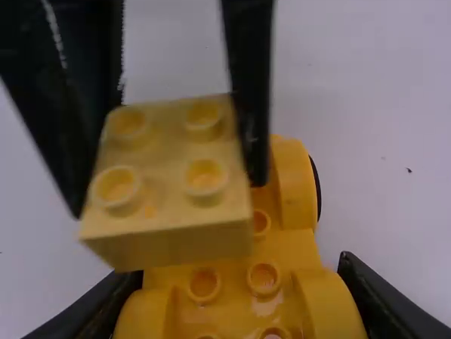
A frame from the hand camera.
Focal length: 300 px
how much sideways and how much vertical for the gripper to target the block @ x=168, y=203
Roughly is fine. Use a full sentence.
Along its own axes, the gripper should go toward the block @ x=168, y=203 by 2cm to the left and 4cm up.
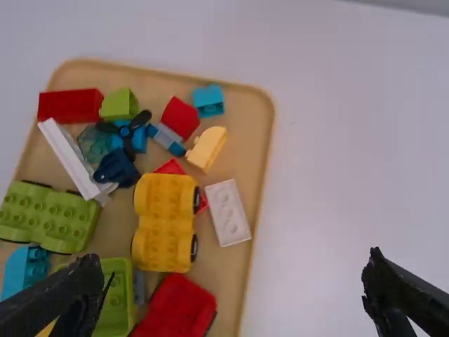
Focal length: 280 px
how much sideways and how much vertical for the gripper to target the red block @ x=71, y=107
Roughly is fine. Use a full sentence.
Along its own axes, the gripper should go toward the red block @ x=71, y=107 by 18cm to the left and 0cm up.
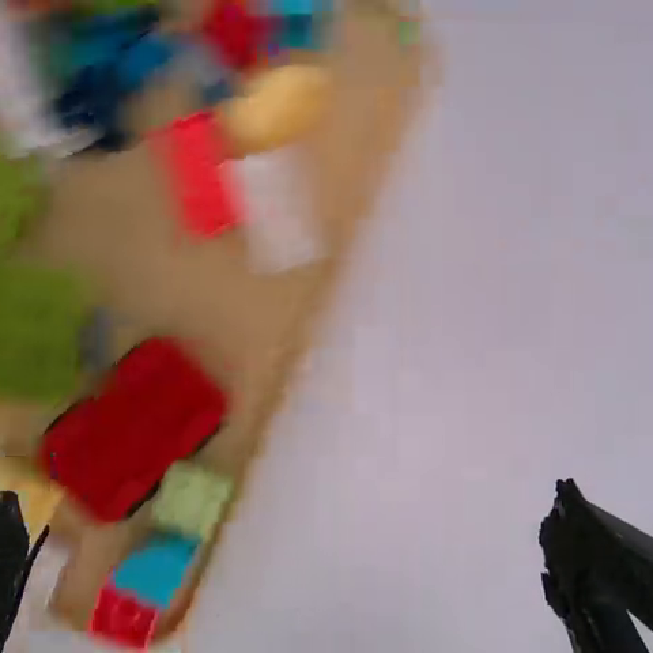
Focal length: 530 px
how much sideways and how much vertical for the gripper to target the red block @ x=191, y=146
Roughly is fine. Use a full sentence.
Along its own axes, the gripper should go toward the red block @ x=191, y=146 by 5cm to the left and 4cm up.
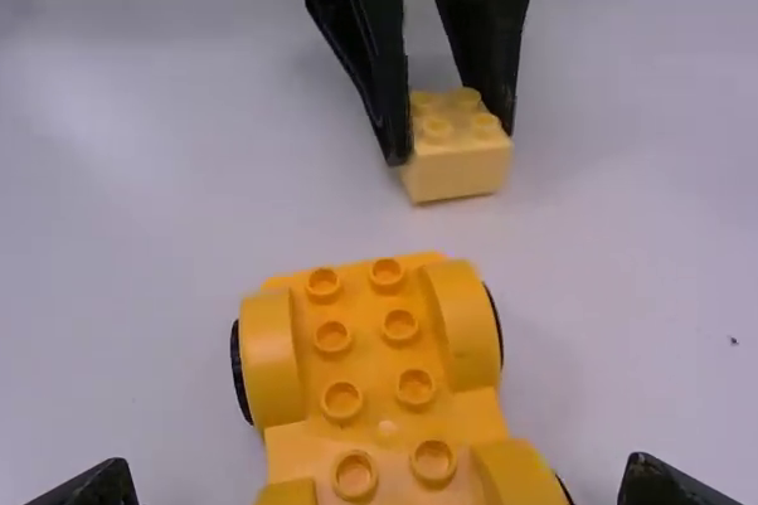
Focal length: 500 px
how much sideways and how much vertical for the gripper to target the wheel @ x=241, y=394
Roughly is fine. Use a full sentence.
Along its own axes, the gripper should go toward the wheel @ x=241, y=394 by 3cm to the left and 0cm up.
